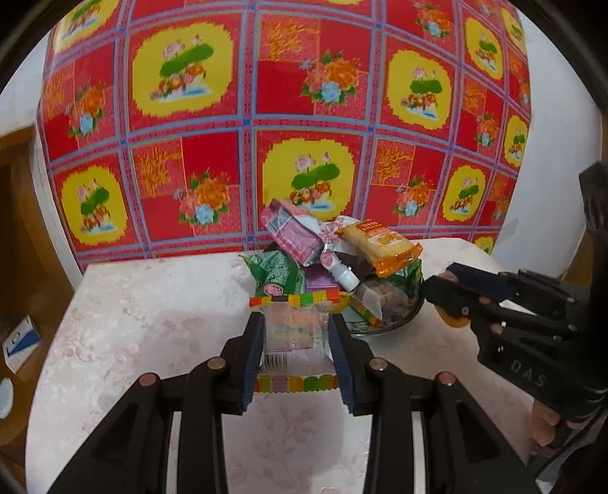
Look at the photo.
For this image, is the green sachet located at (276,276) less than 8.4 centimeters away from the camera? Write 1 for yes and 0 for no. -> 0
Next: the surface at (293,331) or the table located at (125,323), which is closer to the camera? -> The surface at (293,331).
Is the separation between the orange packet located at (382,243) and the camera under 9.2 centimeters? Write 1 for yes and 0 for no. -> 0
